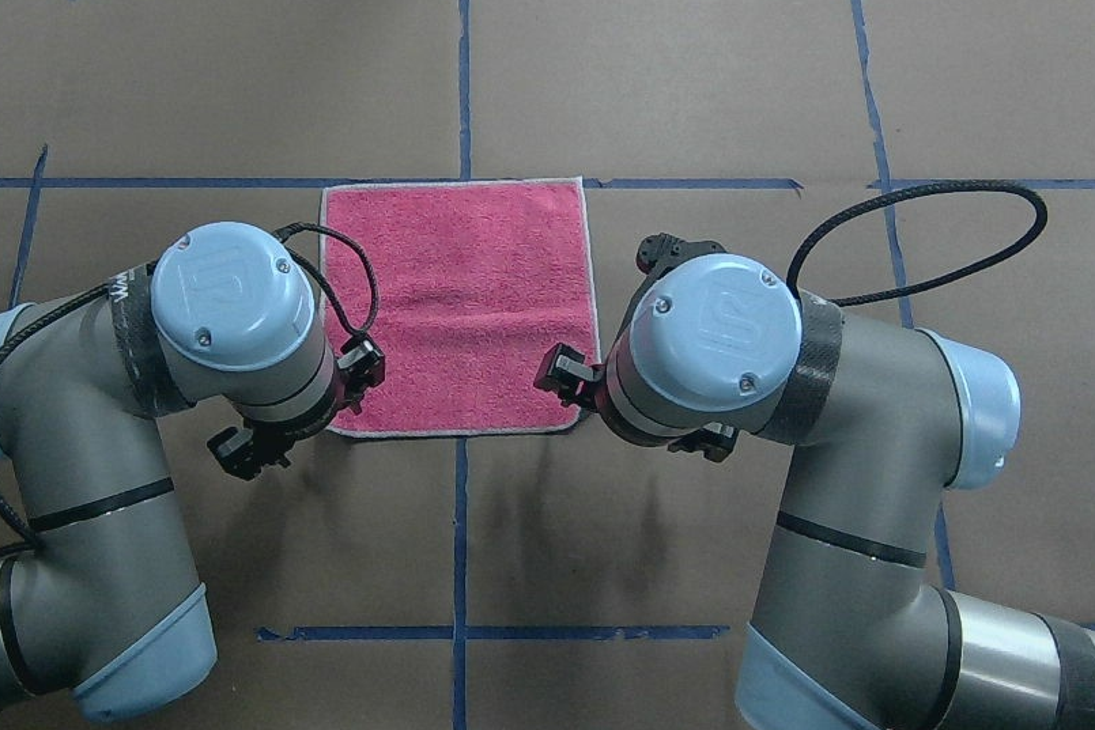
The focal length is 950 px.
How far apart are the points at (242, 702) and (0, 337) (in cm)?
38.8
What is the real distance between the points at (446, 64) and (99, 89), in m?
0.340
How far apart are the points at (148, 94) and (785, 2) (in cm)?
64.7
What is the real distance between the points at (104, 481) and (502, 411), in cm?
39.2
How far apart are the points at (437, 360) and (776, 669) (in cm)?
42.4
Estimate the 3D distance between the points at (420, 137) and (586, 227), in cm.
18.2
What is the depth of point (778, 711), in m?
0.468
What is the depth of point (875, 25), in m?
0.968
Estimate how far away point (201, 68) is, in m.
0.940
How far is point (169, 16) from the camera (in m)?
0.965
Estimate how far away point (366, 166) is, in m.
0.900
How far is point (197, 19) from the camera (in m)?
0.966
